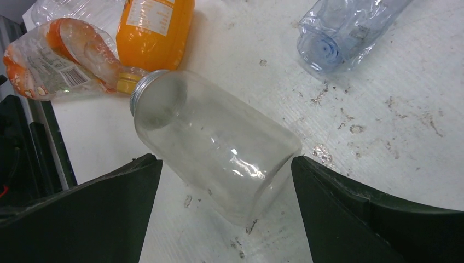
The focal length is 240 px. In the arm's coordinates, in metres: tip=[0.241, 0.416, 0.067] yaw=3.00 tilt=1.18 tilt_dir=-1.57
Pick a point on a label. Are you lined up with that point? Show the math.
Label: pixel (150, 13)
Where the gripper would land, going straight down: (249, 170)
Offset right in the picture ≈ -0.069 m
Offset up in the picture ≈ 0.133 m
Picture right, in the arm's axes = (cos(yaw), sin(yaw)) = (cos(3.00), sin(3.00)) = (-0.990, 0.141)
Picture up, in the arm's axes = (-sin(yaw), cos(yaw)) = (-0.141, -0.990)
Move = offset right × picture right + offset up × picture up = -0.069 × (-0.990, 0.141) + 0.133 × (-0.141, -0.990) = (0.050, -0.141) m
New position = tip + move = (0.241, 0.416) + (0.050, -0.141) = (0.291, 0.275) m
Length of the move = √(0.050² + (-0.141)²) = 0.150 m
Lined up (within 0.02 m)? 0.150 ≥ 0.02, so no
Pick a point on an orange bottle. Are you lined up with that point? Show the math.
Orange bottle: pixel (152, 35)
Where the gripper would land, going straight down: (249, 170)
Offset right in the picture ≈ -0.070 m
Offset up in the picture ≈ 0.114 m
Picture right, in the arm's axes = (cos(yaw), sin(yaw)) = (cos(3.00), sin(3.00)) = (-0.990, 0.141)
Picture up, in the arm's axes = (-sin(yaw), cos(yaw)) = (-0.141, -0.990)
Move = offset right × picture right + offset up × picture up = -0.070 × (-0.990, 0.141) + 0.114 × (-0.141, -0.990) = (0.053, -0.123) m
New position = tip + move = (0.241, 0.416) + (0.053, -0.123) = (0.294, 0.293) m
Length of the move = √(0.053² + (-0.123)²) = 0.134 m
Lined up (within 0.02 m)? 0.134 ≥ 0.02, so no
